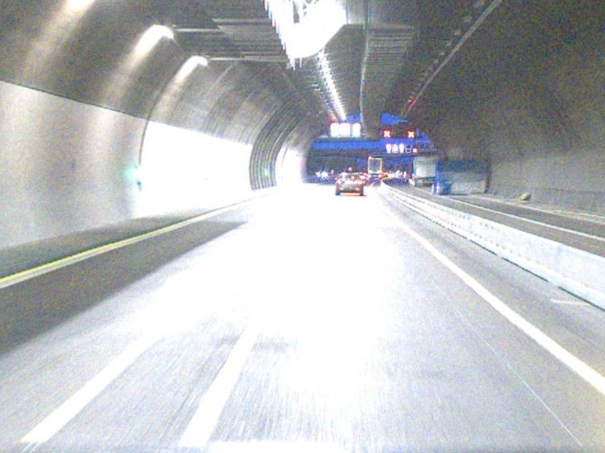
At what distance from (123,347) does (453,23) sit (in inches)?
1793

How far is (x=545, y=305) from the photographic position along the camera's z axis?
1566cm

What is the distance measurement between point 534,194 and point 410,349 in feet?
194

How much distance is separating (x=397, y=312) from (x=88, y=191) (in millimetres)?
19737

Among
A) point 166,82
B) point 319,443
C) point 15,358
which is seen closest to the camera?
point 319,443

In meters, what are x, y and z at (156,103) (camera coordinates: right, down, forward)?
(-4.67, -3.76, 42.05)

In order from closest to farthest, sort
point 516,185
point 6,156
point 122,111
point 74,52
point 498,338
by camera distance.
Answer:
point 498,338 < point 6,156 < point 74,52 < point 122,111 < point 516,185

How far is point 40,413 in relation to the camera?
27.9 ft

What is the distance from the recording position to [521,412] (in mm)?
8558

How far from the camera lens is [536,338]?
12.4m

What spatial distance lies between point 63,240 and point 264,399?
20.1 m

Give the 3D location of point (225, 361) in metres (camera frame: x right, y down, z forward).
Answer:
(-0.63, 1.06, 10.87)

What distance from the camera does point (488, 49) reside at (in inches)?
2326

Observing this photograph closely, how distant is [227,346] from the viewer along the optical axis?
1183cm

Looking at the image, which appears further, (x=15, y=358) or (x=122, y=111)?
(x=122, y=111)

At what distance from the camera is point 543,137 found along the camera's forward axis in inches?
2596

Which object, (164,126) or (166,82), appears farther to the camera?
(164,126)

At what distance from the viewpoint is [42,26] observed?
81.0ft

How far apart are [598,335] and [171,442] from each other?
635cm

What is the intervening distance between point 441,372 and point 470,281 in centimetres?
869

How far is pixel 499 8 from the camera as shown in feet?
155

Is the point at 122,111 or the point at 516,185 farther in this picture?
the point at 516,185

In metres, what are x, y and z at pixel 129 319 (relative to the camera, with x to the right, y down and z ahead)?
(-1.86, 0.94, 14.24)
